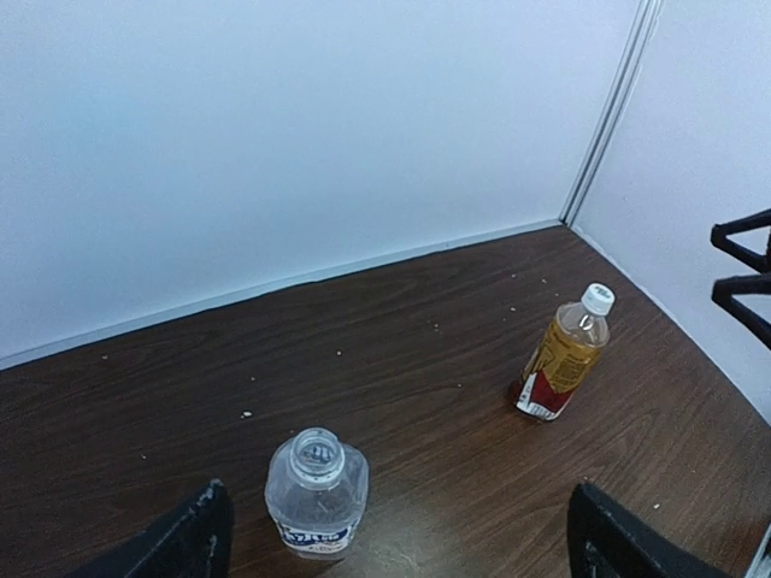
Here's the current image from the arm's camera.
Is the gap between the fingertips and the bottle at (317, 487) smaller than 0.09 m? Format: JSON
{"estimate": false}
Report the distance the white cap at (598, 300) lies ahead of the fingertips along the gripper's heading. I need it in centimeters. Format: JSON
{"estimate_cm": 27.1}
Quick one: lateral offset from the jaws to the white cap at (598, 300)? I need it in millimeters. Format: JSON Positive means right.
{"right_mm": 194}
